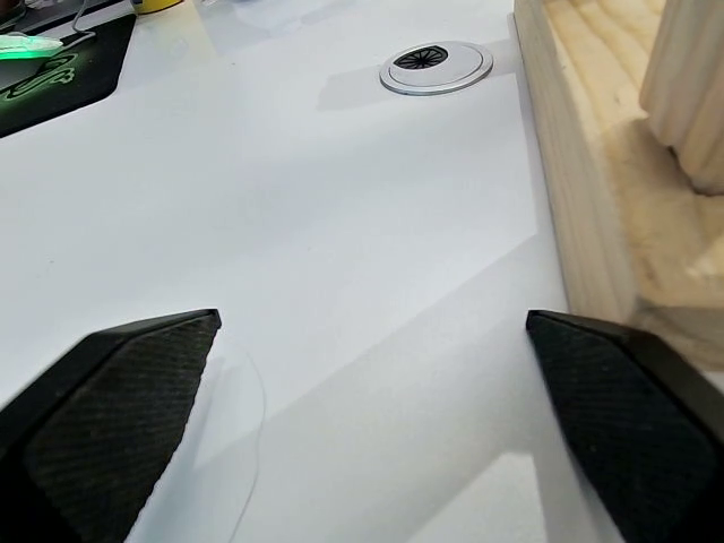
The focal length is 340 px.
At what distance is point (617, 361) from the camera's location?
0.062 metres

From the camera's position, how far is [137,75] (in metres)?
0.283

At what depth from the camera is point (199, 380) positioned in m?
0.090

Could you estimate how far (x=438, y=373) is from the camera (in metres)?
0.095

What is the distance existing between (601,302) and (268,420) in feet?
0.293

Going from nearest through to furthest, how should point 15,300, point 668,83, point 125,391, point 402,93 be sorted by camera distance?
point 125,391 < point 668,83 < point 15,300 < point 402,93

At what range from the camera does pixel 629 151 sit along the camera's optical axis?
0.091 meters

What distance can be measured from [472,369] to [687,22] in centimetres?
9.5

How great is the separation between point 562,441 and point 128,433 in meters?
0.092

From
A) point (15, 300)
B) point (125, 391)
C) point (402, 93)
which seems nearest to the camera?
point (125, 391)

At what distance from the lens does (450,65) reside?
19.5 centimetres

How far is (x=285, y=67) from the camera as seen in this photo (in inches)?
9.38

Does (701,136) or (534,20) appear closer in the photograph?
(701,136)

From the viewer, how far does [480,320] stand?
10.3 centimetres

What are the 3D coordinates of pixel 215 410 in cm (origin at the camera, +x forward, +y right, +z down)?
(9.9, -4.4, 3.3)

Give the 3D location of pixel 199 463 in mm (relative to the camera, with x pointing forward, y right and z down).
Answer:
(90, -45, 44)

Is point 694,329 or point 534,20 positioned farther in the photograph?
point 534,20

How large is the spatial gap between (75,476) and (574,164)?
137 mm

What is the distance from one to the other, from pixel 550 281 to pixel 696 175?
4.1cm

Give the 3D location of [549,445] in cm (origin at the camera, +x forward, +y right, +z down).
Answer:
(8.1, 4.2, 3.5)

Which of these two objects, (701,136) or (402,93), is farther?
(402,93)

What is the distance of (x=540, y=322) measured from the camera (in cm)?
8.8

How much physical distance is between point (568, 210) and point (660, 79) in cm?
3.8
